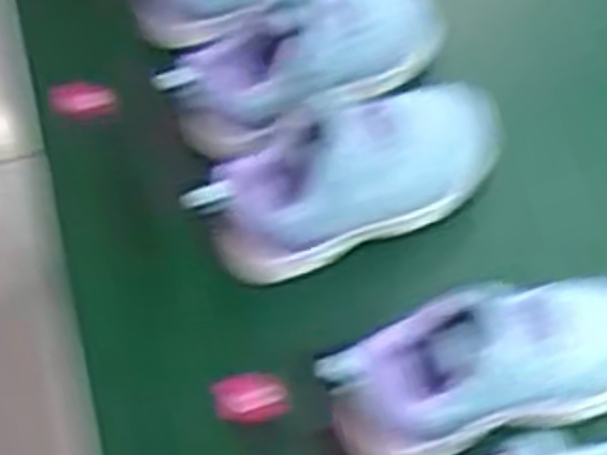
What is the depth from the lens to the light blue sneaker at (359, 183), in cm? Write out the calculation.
Opposite edges: (211, 230), (497, 117)
Real size across the view ≈ 16.4 cm
Apparent size = √((497 - 211)² + (230 - 117)²) = 308 px
Focal length ≈ 1170 px
Depth = focal length · real size / apparent size = 1170 · 16.4 / 308 = 62.3 cm
